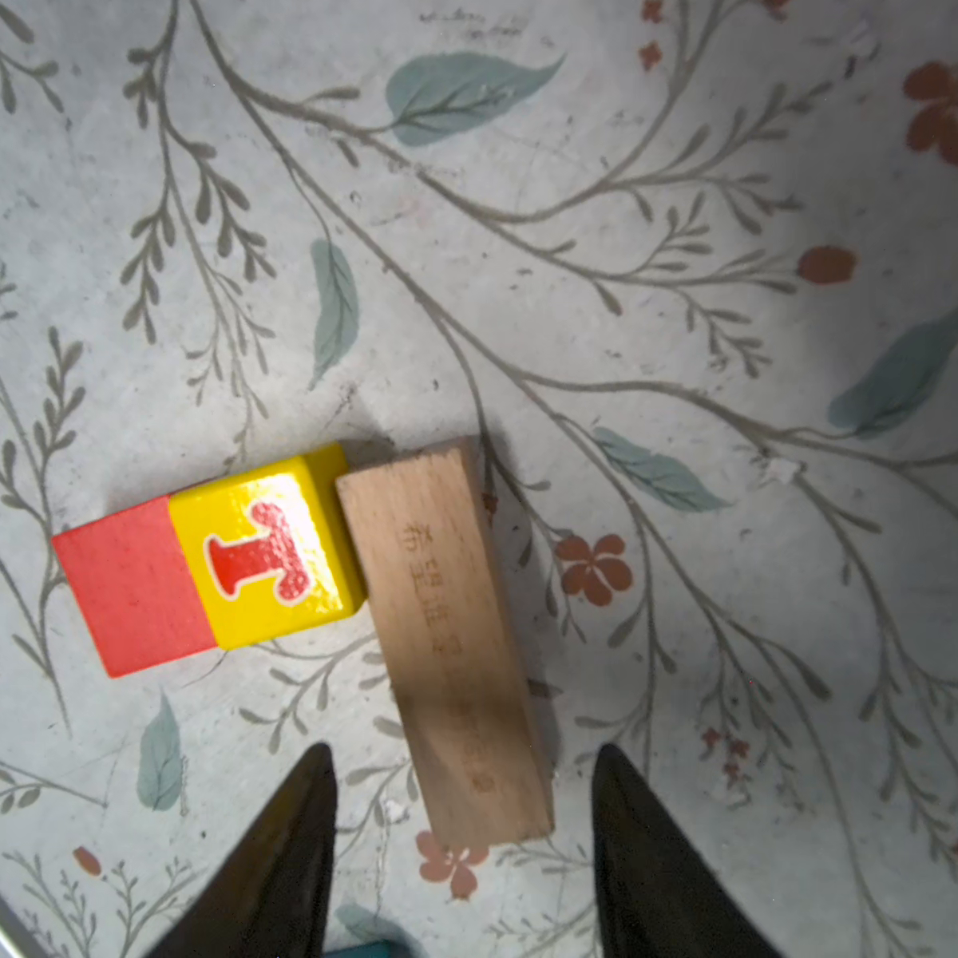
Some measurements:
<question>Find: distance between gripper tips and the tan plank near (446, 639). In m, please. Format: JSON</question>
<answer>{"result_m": 0.022}</answer>
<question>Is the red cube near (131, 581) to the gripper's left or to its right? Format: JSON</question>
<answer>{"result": "left"}</answer>
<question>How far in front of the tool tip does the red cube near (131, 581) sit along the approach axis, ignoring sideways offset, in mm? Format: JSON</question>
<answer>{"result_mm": 25}</answer>
